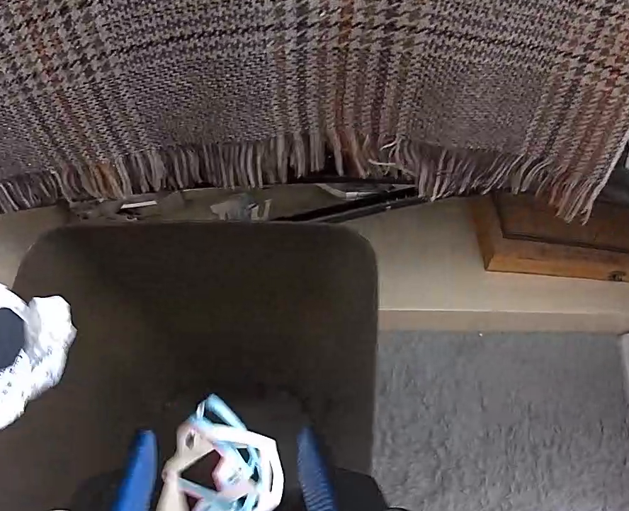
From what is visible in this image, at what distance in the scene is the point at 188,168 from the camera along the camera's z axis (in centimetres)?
21.6

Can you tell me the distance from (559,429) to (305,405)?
13.80 inches

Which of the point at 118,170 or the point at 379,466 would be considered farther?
the point at 379,466

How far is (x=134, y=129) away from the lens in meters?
0.187

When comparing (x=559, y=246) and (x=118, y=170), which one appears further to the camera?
(x=559, y=246)

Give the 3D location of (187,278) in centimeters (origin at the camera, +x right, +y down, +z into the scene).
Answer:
(-6.0, 1.0, 20.1)

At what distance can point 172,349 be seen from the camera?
0.599 feet

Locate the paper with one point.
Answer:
[26, 355]

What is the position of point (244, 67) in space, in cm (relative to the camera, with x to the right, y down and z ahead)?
(-2.5, -7.7, 16.4)

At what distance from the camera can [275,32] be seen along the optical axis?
15.1 cm

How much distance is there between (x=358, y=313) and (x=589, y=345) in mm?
383

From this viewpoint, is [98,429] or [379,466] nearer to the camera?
[98,429]

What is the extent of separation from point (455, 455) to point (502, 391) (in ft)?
0.269

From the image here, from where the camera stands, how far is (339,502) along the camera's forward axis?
8.1 cm

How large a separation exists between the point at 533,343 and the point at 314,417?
1.136 feet

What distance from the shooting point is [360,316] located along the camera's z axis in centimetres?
19.3

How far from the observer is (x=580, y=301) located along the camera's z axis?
415 millimetres

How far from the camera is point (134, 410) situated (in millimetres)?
167
